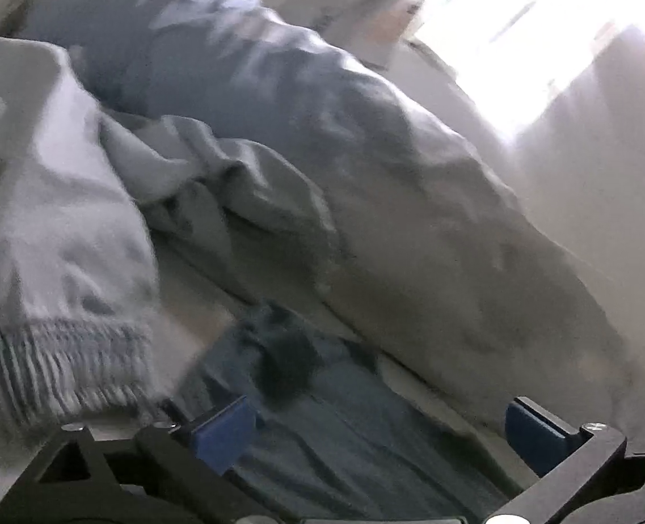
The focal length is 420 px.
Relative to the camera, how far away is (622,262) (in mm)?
1118

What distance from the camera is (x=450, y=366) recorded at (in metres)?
0.550

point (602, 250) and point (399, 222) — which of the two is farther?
point (602, 250)

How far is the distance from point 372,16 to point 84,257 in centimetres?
103.9

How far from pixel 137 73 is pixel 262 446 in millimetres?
492

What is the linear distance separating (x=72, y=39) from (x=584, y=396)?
1.071 m

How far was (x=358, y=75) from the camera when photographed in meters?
0.571

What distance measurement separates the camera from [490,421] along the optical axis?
587 mm

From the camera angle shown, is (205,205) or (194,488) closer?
(194,488)

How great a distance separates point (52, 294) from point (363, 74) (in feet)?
1.723

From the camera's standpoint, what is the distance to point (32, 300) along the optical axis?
0.166 metres

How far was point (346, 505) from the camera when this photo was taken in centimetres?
25.6

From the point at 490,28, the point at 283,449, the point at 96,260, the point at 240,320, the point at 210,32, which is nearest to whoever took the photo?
the point at 96,260

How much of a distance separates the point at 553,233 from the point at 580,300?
1.853 ft

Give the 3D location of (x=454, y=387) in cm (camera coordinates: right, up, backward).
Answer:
(18.4, -17.6, -55.6)

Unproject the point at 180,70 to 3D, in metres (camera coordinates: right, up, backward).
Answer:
(-0.191, 0.250, -0.490)

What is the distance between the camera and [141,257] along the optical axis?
0.270m

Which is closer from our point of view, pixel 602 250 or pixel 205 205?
pixel 205 205

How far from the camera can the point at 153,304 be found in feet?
0.878

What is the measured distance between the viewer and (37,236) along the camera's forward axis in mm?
183

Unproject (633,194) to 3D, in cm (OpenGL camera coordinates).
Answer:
(97.5, 24.7, -106.8)

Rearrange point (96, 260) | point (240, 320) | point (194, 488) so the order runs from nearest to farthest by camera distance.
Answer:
1. point (194, 488)
2. point (96, 260)
3. point (240, 320)

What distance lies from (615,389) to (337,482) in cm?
72.6
